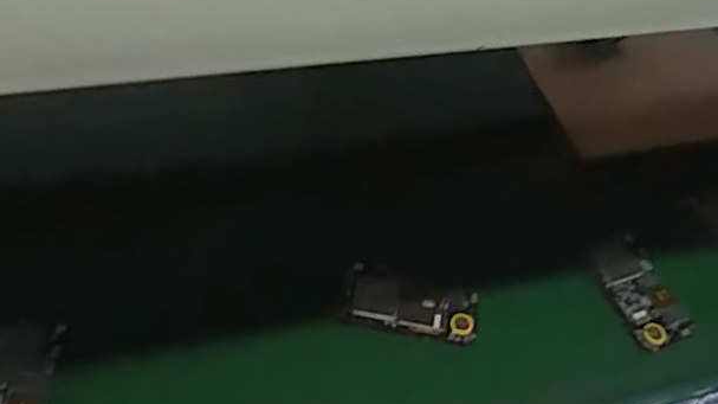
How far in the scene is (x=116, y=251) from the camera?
690mm

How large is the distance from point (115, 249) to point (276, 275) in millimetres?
151

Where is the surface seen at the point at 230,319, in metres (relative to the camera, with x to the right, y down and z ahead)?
(-0.122, 0.112, 0.687)

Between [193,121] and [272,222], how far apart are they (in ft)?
0.399

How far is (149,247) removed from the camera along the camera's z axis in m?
0.693

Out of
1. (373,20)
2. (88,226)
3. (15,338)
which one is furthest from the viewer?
(88,226)

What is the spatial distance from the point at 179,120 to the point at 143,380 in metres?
0.246

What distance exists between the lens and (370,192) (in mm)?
695

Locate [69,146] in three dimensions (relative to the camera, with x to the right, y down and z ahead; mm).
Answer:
(-274, -52, 704)

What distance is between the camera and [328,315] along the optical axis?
2.240 feet

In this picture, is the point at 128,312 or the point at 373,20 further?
the point at 128,312

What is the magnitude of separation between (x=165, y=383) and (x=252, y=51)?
52.1 cm

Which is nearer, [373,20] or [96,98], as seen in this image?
[373,20]

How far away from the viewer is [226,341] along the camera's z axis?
684 millimetres

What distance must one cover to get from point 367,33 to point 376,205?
47.0 centimetres

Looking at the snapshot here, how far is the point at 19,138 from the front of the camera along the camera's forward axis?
2.294 ft

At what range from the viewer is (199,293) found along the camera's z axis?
689 millimetres

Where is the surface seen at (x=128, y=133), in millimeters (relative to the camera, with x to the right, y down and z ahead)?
(-219, -65, 705)

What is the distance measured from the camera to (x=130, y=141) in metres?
0.705

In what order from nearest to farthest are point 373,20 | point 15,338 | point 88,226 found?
point 373,20, point 15,338, point 88,226

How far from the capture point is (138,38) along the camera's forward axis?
20.9 centimetres

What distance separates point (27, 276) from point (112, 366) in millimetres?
115
